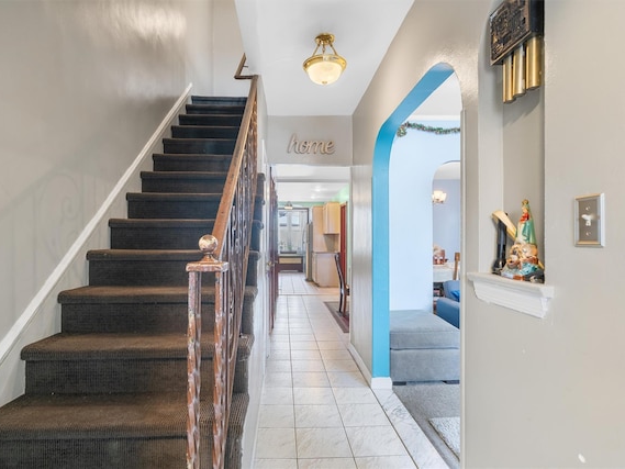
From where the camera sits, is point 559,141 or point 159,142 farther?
point 159,142

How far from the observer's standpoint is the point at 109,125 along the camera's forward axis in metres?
2.14

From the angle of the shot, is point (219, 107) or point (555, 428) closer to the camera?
point (555, 428)

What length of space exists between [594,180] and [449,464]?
189cm

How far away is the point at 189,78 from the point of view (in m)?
4.01

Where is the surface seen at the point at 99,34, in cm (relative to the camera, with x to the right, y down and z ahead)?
(-130, -121, 202)

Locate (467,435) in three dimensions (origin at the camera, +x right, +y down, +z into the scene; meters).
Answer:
(0.69, 0.89, 1.53)

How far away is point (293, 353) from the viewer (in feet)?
12.9

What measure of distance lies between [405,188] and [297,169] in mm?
2488

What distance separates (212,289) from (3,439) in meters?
0.92

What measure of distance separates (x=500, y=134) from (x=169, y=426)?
1699mm

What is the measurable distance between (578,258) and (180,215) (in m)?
2.22

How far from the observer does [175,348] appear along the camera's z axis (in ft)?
4.74

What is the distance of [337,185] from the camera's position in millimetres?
8320

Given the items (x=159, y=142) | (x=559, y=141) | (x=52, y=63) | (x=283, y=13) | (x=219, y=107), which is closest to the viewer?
(x=559, y=141)

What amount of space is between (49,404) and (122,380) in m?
0.26

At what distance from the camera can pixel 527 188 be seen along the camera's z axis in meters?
1.25

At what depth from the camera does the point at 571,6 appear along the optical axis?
961 mm

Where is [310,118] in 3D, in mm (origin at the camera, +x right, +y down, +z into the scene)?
(-30, -1323, 3852)

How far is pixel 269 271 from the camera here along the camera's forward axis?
419 cm

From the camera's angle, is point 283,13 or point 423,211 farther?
point 423,211

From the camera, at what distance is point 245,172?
1960 millimetres

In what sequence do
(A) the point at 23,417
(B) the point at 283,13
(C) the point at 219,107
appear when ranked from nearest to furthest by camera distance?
(A) the point at 23,417, (B) the point at 283,13, (C) the point at 219,107
